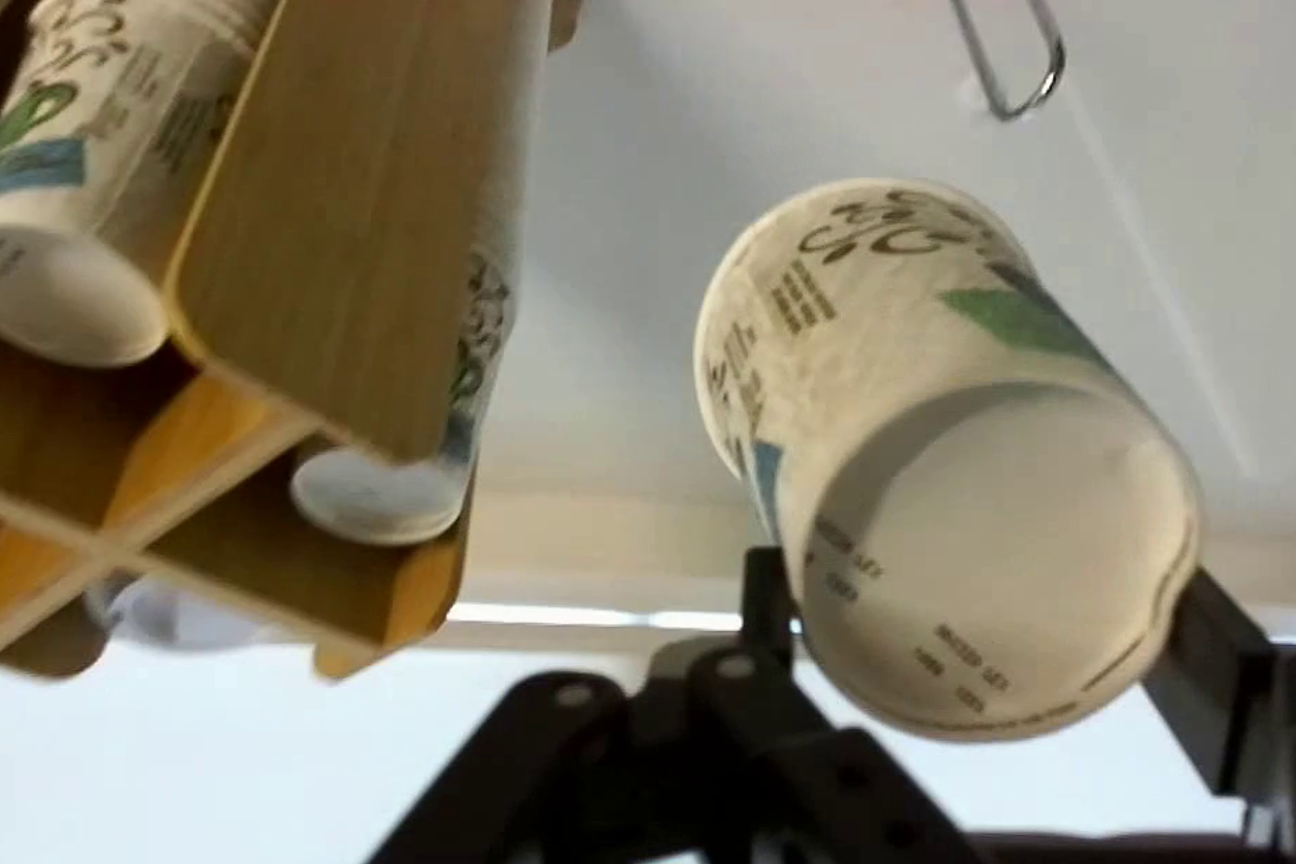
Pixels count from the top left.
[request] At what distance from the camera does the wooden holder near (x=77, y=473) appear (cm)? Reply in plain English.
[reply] In this image, the depth of the wooden holder near (x=77, y=473) is roughly 34.6 centimeters.
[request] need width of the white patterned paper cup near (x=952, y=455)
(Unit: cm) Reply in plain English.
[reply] To fit around the white patterned paper cup near (x=952, y=455), the fingers should spread 5.5 centimeters.
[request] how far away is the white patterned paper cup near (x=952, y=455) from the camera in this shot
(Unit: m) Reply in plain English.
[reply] The white patterned paper cup near (x=952, y=455) lies at roughly 0.143 meters from the camera.
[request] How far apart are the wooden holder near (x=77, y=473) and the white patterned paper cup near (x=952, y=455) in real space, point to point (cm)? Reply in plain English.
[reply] The vector from the wooden holder near (x=77, y=473) to the white patterned paper cup near (x=952, y=455) has a length of 33.2 centimeters.
